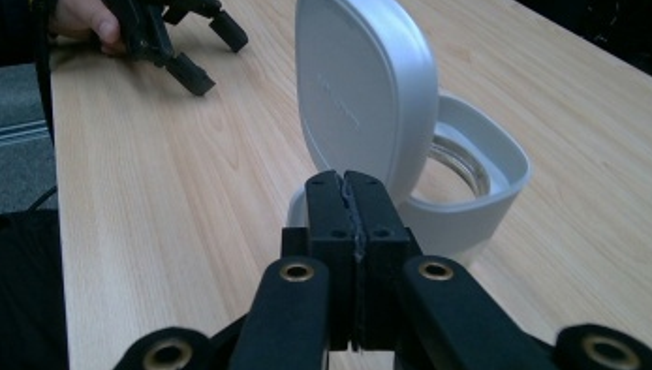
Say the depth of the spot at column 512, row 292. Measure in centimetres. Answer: 27 centimetres
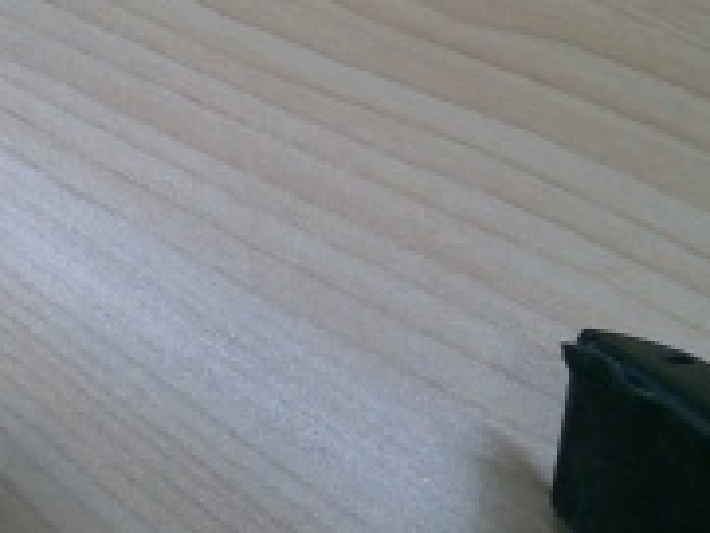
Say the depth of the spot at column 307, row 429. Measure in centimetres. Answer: 11 centimetres
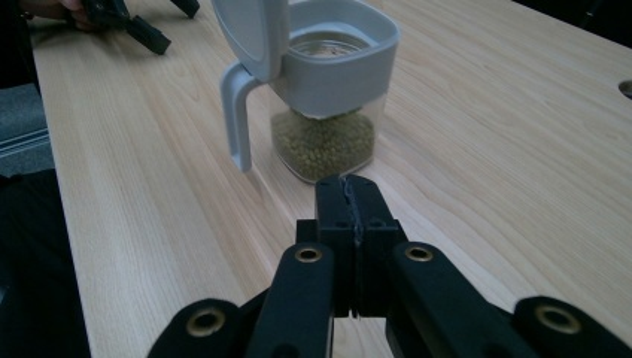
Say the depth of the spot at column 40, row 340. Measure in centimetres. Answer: 24 centimetres
